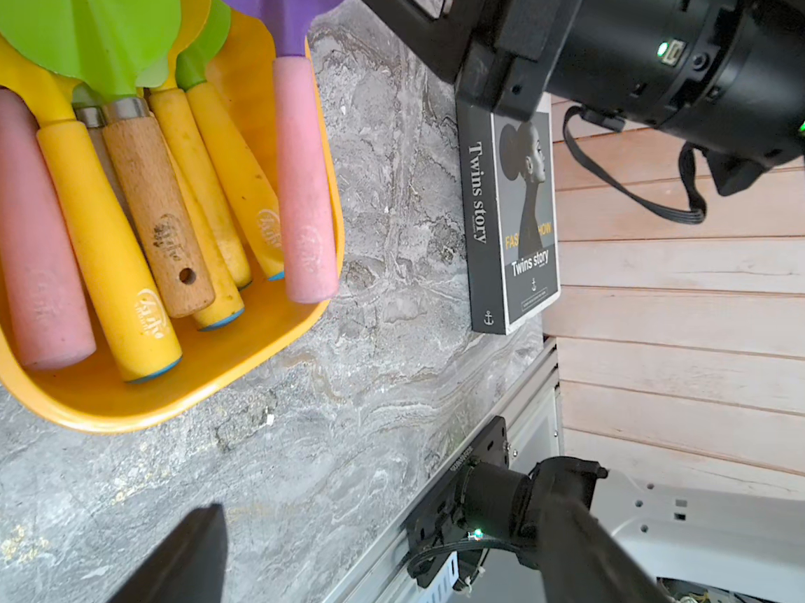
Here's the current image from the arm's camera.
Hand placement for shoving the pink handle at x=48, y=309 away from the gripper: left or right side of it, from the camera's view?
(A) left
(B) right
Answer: B
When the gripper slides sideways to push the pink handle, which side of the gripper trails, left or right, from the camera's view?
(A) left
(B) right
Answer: B
